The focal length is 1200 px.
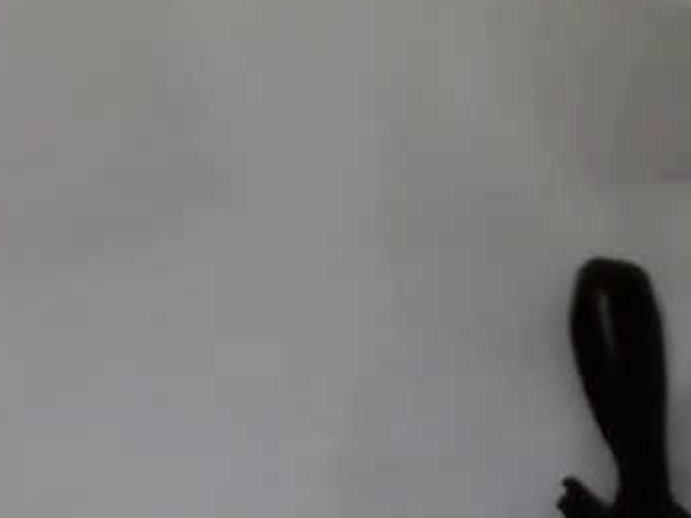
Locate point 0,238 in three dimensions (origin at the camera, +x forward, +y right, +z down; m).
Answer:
(0.203, -0.056, -0.003)

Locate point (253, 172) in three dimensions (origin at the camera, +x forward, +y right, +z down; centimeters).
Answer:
(20.0, -1.5, -1.4)

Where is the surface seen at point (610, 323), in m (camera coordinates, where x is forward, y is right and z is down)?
(0.197, 0.044, 0.011)

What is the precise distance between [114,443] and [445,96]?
7.9 centimetres

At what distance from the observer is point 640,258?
0.647 feet

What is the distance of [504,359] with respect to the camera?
7.77 inches

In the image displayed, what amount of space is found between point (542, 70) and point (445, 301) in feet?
0.134

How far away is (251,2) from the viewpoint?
0.661 ft

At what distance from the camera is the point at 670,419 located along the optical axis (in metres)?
0.195

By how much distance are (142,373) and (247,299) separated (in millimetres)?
21

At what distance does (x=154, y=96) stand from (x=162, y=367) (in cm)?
4.4

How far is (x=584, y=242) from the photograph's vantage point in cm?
19.8

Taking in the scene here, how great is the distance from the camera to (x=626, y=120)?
198 mm

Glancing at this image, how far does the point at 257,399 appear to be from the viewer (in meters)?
0.199

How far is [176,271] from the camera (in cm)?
20.1

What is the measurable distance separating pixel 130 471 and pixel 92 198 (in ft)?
0.148

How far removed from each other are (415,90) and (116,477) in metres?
0.080

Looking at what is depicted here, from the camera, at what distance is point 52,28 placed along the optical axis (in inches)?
8.02
